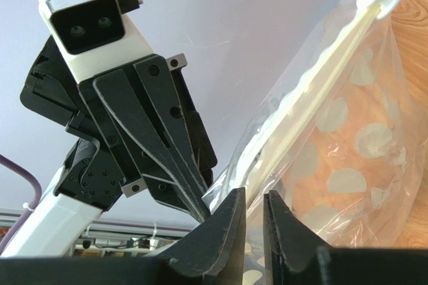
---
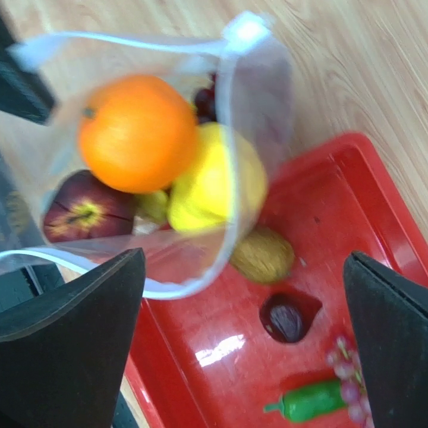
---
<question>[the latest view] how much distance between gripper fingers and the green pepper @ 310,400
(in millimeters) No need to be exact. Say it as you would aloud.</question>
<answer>Two hundred eighty-six millimetres.</answer>
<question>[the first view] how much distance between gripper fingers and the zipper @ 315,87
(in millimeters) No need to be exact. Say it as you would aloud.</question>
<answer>Fifty-four millimetres.</answer>
